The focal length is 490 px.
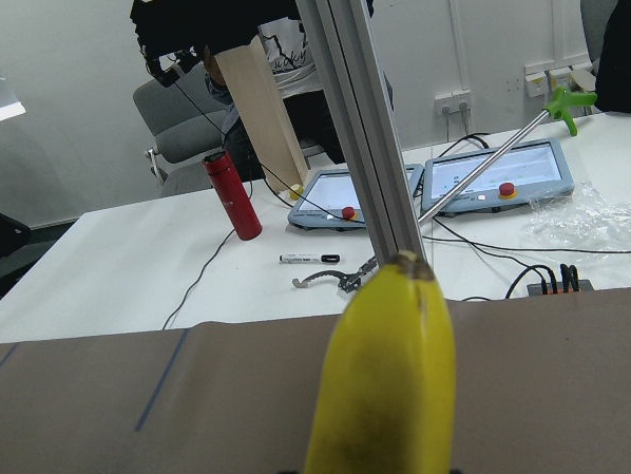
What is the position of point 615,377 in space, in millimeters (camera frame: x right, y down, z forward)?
(334, 156, 537)

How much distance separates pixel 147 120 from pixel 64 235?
1117 mm

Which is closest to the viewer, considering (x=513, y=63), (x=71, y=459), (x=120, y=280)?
(x=71, y=459)

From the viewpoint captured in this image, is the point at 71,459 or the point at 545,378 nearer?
the point at 545,378

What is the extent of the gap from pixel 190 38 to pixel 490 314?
0.914m

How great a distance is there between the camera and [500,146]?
1165mm

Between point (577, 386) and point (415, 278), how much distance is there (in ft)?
1.680

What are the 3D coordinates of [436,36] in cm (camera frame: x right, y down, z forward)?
(56.4, -93.6, 226.0)

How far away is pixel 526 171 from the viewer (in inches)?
40.22

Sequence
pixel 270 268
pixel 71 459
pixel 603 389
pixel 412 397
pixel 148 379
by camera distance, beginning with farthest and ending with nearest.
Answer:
1. pixel 270 268
2. pixel 148 379
3. pixel 71 459
4. pixel 603 389
5. pixel 412 397

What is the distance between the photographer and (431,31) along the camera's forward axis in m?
2.248

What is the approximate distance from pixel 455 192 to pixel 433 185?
9.4 centimetres

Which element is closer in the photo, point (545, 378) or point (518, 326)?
point (545, 378)

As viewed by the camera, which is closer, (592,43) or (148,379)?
(148,379)

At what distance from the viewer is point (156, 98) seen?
8.084 feet

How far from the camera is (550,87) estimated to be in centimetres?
227.9

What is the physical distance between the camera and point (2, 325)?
1.239 meters

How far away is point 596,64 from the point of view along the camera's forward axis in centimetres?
148.8

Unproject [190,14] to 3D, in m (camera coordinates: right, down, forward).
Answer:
(-0.283, -0.504, 1.105)

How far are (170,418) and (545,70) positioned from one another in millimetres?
2283

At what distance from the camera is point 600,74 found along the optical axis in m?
1.177

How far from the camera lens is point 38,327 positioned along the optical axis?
118.0 centimetres

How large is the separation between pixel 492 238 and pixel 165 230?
897 mm
